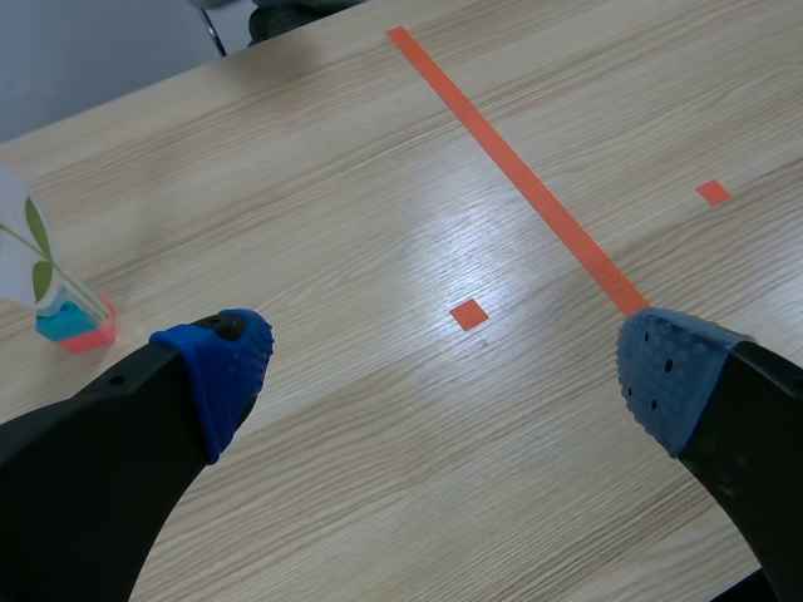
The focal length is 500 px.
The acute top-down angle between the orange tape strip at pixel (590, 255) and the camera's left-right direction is 63°.
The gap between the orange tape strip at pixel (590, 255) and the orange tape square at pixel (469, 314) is 8 cm.
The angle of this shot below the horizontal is 62°.
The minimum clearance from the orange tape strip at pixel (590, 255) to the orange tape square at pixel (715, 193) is 10 cm.
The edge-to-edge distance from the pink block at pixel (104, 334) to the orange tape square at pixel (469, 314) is 25 cm.
